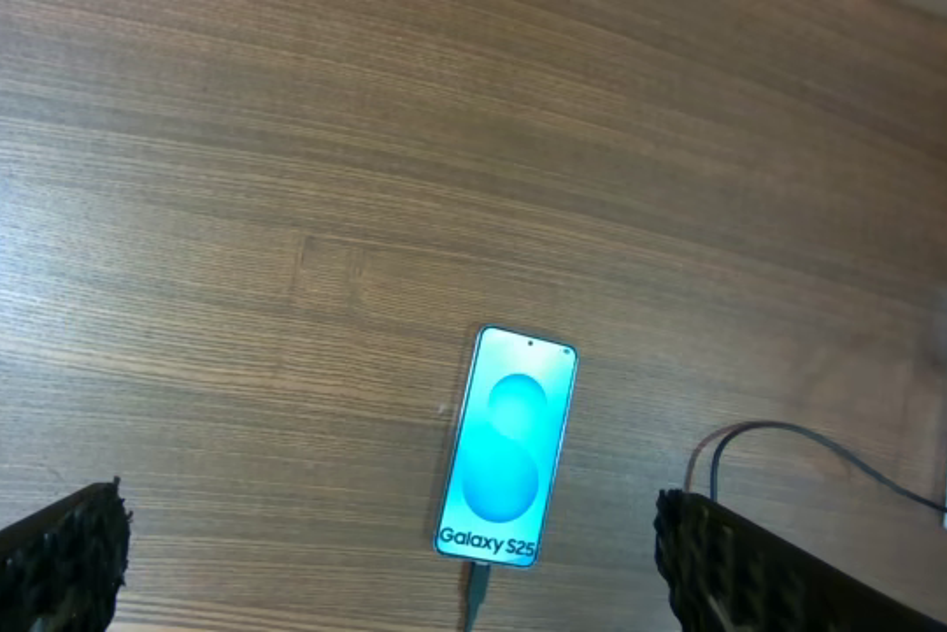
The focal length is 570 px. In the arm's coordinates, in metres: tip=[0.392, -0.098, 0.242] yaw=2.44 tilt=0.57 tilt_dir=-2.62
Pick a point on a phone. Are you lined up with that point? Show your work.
Phone: at (525, 366)
Spot straight below the gripper: (310, 404)
Error right in the image: about 0.136 m
Error up in the image: about 0.025 m
Image right, in the arm's axes = (cos(yaw), sin(yaw)) = (cos(2.44), sin(2.44)) = (-0.764, 0.645)
Image up, in the arm's axes = (-sin(yaw), cos(yaw)) = (-0.645, -0.764)
Move = error right * image right + error up * image up = 0.136 * (-0.764, 0.645) + 0.025 * (-0.645, -0.764) = (-0.120, 0.069) m
Target = tip + move = (0.392, -0.098) + (-0.120, 0.069) = (0.272, -0.029) m
Distance to move = sqrt((-0.120)^2 + 0.069^2) = 0.138 m
Lined up (within 0.02 m)? 0.138 >= 0.02, so no
